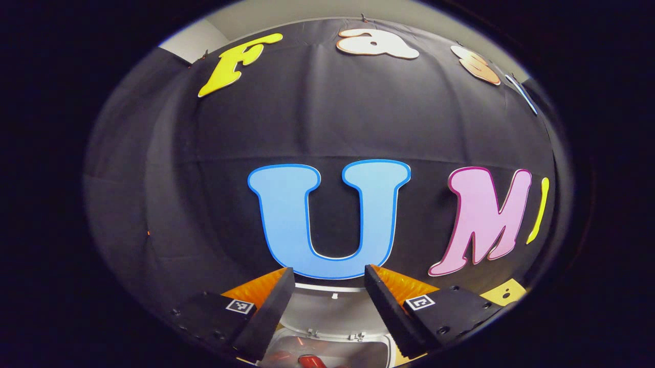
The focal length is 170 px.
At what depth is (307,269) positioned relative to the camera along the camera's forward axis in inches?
13.40

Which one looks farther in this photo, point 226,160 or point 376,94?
point 226,160

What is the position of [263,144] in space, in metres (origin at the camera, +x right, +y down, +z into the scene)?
(-0.143, -0.111, 0.331)

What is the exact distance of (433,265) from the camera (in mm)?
290

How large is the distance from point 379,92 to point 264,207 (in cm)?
37.7

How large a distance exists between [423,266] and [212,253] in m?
0.624

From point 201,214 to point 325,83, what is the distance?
0.536 meters

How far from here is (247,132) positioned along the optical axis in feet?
1.105

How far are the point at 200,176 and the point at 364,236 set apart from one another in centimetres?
48.2

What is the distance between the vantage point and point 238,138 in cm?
34.3

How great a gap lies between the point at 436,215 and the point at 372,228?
140mm

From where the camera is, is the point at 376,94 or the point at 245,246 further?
the point at 245,246

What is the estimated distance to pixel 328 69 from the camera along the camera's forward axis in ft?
0.953

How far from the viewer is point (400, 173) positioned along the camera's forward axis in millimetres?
283

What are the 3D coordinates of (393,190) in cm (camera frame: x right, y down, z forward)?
(12.4, 0.4, 28.9)

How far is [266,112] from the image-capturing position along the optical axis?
32.4cm

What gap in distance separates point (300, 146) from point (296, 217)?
0.540ft

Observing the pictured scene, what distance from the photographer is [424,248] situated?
0.292 meters

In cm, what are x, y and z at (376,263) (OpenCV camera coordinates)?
(10.7, 18.5, 31.2)

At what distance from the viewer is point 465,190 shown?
256 millimetres

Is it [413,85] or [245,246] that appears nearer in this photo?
[413,85]
